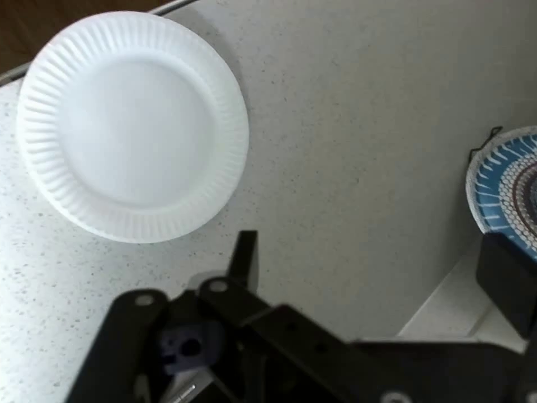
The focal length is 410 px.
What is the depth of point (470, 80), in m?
0.769
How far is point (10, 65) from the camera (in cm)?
104.7
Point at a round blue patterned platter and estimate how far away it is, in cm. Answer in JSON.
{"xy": [497, 174], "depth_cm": 81.2}
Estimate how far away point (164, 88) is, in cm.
42.7
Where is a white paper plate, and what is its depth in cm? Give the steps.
Position in the image: (136, 131)
Opposite edges: (15, 127), (249, 127)
Apparent size = 249 - 15 = 234 px
Actual size ≈ 22.8 cm
Distance = focal length · actual size / apparent size = 410 · 22.8 / 234 = 39.9 cm
